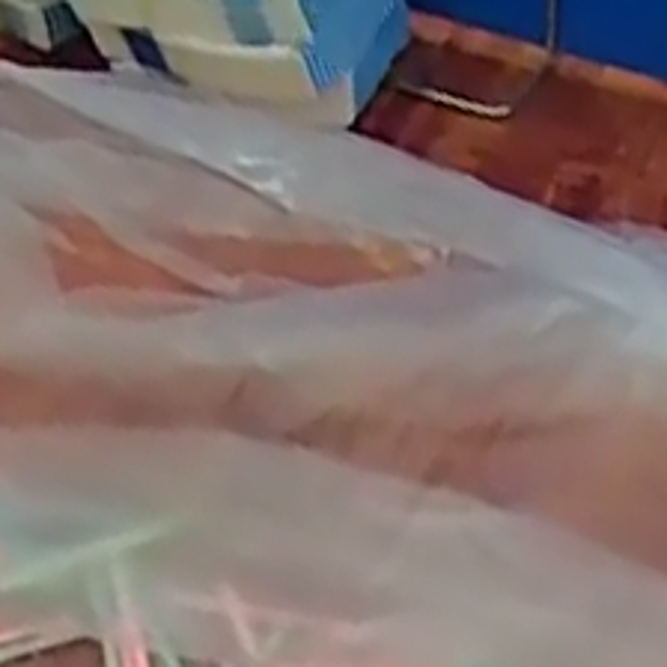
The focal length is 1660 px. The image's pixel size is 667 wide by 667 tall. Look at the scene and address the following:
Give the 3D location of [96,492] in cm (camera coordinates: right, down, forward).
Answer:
(-7.1, 4.8, 52.3)

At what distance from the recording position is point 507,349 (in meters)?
0.460

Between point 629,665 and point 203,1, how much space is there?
31.2 cm

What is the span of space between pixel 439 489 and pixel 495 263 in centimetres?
8.0

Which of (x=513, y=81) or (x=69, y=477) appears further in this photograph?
(x=513, y=81)

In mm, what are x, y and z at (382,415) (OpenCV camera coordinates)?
(14, 23, 484)

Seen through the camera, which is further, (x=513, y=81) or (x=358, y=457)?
(x=513, y=81)

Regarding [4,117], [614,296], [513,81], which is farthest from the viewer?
[513,81]

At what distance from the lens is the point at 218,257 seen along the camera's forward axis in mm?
510

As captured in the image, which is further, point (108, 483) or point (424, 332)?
point (108, 483)

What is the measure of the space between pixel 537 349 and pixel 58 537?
0.544 feet

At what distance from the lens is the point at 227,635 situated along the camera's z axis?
0.490m

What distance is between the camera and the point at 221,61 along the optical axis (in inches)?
25.55

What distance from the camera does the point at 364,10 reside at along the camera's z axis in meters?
0.666

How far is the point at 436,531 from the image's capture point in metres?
0.486

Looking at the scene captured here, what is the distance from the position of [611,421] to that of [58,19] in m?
0.345

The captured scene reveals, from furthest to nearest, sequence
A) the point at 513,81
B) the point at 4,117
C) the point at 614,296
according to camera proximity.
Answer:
1. the point at 513,81
2. the point at 4,117
3. the point at 614,296

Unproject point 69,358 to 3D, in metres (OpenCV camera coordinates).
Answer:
(-0.078, 0.007, 0.511)

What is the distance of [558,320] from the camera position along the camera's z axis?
0.447 m

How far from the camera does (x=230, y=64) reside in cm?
64.8

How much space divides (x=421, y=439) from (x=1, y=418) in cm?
13.2

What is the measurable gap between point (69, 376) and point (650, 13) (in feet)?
1.015

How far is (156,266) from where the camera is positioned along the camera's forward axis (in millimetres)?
515
